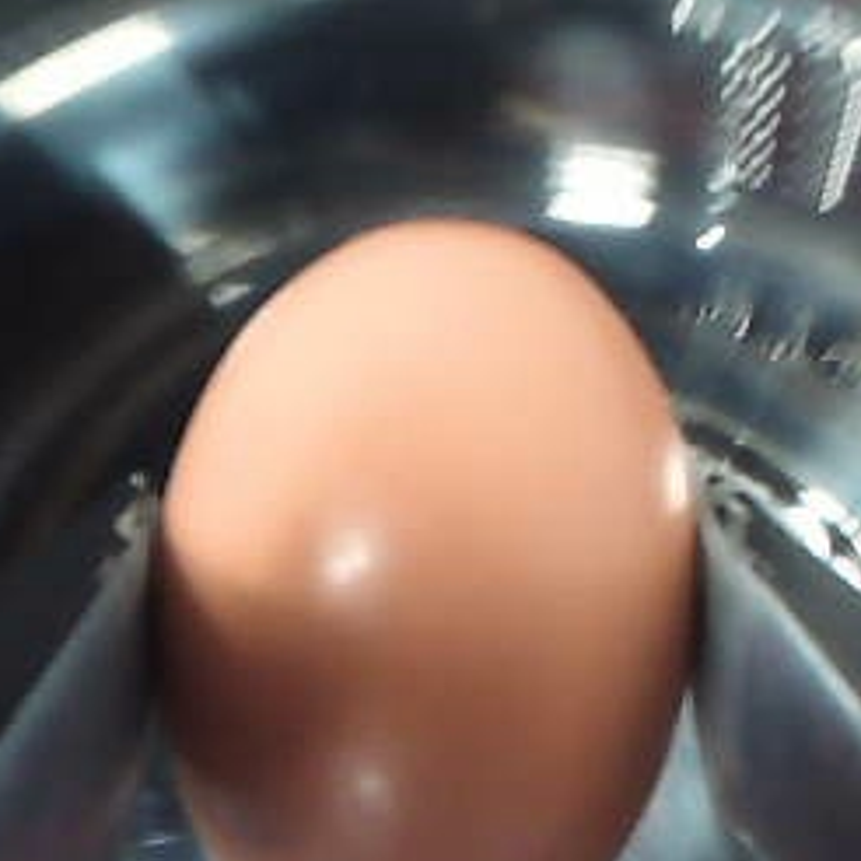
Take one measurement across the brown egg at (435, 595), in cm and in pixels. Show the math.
Real size ≈ 3.9 cm
Opposite edges: (159, 595), (694, 595)
Size in pixels = 694 - 159 = 535 px
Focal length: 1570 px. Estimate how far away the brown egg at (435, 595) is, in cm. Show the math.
Distance = focal length · real size / size in pixels = 1570 · 3.9 / 535 = 11.4 cm
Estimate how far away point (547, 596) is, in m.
0.107
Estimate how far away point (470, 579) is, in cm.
10.6
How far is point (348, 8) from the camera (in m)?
0.174
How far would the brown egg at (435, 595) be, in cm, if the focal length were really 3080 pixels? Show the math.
Distance = focal length · real size / size in pixels = 3080 · 3.9 / 535 = 22.5 cm
